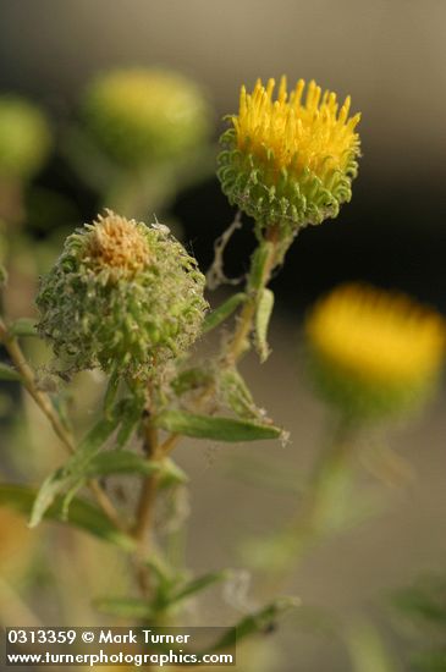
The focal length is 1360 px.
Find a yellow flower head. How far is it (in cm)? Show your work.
Position in the image: (290, 154)
Endpoints: (270, 224), (312, 81)
Size in pixels = sqrt((312 - 270)**2 + (224 - 81)**2) = 149 px
Real size ~ 1.5 cm
Distance from the camera = focal length * real size / size in pixels = 1360 * 1.5 / 149 = 13.7 cm
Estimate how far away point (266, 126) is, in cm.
13.6
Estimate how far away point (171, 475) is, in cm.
14.5
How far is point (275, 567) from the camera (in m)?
0.190
